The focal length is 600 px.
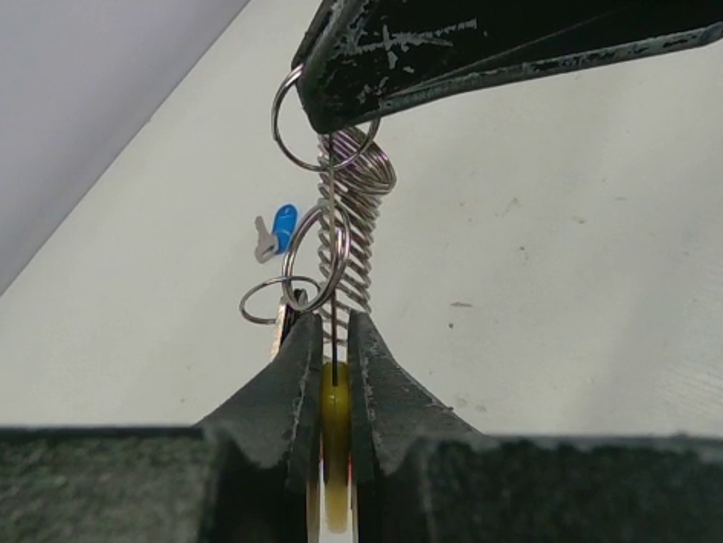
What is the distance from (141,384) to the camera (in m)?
0.477

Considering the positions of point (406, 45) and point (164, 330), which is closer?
point (406, 45)

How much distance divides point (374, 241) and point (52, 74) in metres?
0.414

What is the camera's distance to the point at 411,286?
1.412ft

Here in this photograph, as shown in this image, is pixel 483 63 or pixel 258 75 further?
pixel 258 75

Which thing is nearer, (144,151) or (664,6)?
(664,6)

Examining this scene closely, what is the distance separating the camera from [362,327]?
13.0 centimetres

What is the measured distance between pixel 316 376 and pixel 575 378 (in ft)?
0.943

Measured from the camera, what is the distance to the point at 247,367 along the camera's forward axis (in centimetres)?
44.6

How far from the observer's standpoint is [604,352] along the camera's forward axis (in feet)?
1.163

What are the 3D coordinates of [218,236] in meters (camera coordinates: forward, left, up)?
(0.537, 0.129, 0.031)

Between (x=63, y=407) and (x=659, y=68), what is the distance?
545 millimetres

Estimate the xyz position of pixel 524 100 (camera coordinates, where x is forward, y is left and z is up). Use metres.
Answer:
(0.484, -0.132, 0.138)

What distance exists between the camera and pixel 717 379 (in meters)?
0.324

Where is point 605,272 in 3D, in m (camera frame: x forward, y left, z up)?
(0.381, -0.153, 0.000)

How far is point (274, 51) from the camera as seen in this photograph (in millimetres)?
670

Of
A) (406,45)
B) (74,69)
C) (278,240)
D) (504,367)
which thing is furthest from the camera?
(74,69)

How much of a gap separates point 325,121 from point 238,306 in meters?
0.382

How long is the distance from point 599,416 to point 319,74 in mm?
291

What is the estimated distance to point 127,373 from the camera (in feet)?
1.603

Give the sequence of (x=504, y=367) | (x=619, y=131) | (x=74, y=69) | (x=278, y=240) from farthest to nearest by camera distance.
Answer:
1. (x=74, y=69)
2. (x=278, y=240)
3. (x=619, y=131)
4. (x=504, y=367)

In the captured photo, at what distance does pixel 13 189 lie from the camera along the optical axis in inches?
24.29

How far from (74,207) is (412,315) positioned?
1.471 ft
